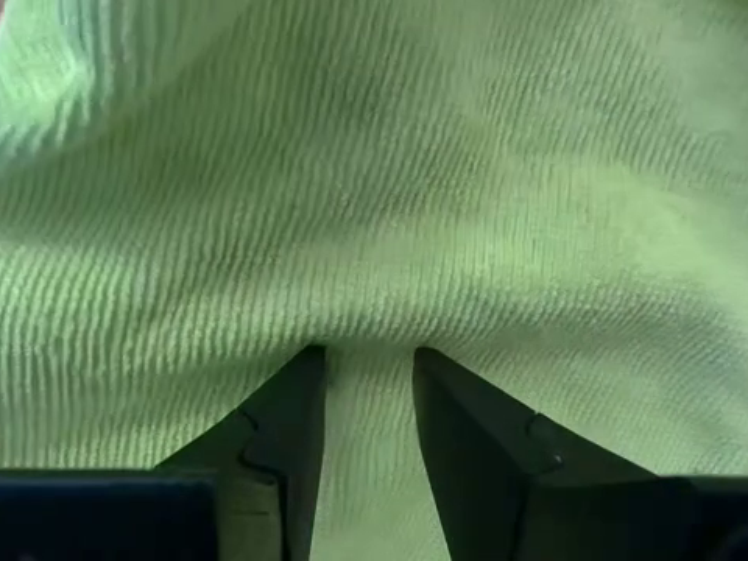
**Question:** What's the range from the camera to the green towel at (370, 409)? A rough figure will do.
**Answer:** 5 in

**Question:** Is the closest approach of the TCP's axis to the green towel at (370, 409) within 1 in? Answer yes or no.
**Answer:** Yes

